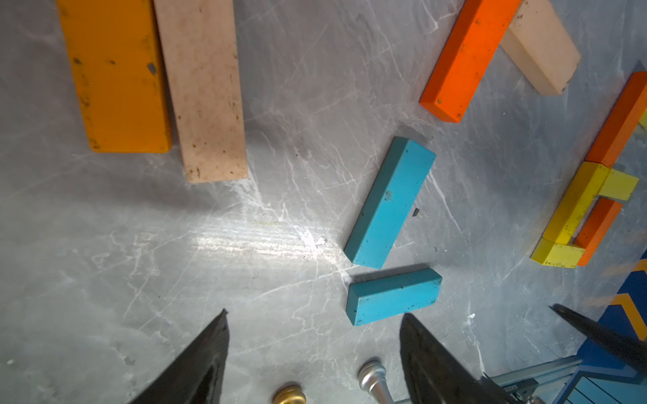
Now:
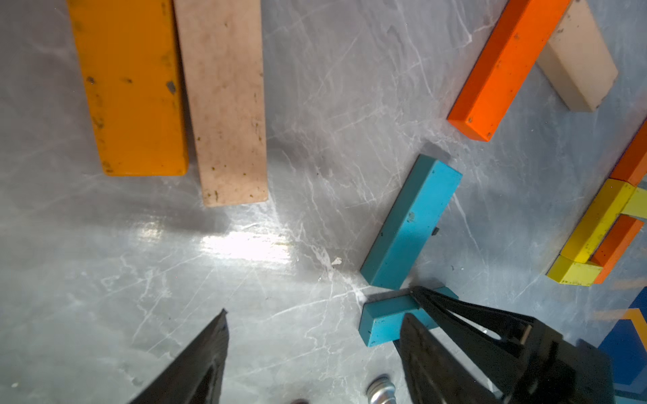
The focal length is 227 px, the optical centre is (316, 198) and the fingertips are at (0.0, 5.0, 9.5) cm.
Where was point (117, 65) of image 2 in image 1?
[101, 47]
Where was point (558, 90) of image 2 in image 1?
[526, 75]
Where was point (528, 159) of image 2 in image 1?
[502, 142]
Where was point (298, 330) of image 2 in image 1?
[286, 310]
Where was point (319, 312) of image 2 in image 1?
[305, 293]
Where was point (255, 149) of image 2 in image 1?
[233, 127]
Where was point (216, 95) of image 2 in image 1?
[194, 75]
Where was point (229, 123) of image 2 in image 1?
[207, 102]
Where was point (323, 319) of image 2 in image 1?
[310, 300]
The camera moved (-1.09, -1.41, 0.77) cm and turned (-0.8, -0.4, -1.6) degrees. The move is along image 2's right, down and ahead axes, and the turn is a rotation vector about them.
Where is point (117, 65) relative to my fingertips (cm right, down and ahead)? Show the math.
Same point in image 1: (101, 47)
Lens distortion: small
With the camera's turn undone = (101, 47) rotated by (0.8, 0.4, 1.6) degrees = (106, 37)
Disparity in y = 37 − 65 = -28 px
Pixels from centre = 37 − 198 = -161 px
Depth = (focal length × move down − pixels from centre × move ahead) ÷ disparity = (227 × (-1.41) − (-161) × 0.77) ÷ (-28) = (-320.07 − (-123.97)) ÷ (-28) = -196.1 ÷ (-28) = 7.0 cm
Right of the camera ≈ -6.2 cm
Down from the camera ≈ -3.9 cm
Offset = (right, down, depth) − fingertips = (-6.2, -3.9, 7.0) − (0.0, 5.0, 9.5) = (-6.2, -8.9, -2.5) cm
Would the fingertips close on that exact spot? no
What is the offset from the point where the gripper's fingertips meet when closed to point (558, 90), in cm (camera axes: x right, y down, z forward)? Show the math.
Same point in image 1: (526, 75)
Lens distortion: small
With the camera's turn undone = (526, 75) rotated by (0.8, 0.4, 1.6) degrees = (534, 76)
Disparity in x = 534 − 558 = -24 px
Pixels from centre = 534 − 316 = 218 px
Depth = (focal length × move right − pixels from centre × move ahead) ÷ disparity = (227 × (-1.09) − 218 × 0.77) ÷ (-24) = (-247.43 − 167.86) ÷ (-24) = -415.29 ÷ (-24) = 17.3 cm
Right of the camera ≈ 18.6 cm
Down from the camera ≈ -7.7 cm
Offset = (right, down, depth) − fingertips = (18.6, -7.7, 17.3) − (0.0, 5.0, 9.5) = (18.6, -12.7, 7.8) cm
Would the fingertips close on that exact spot? no
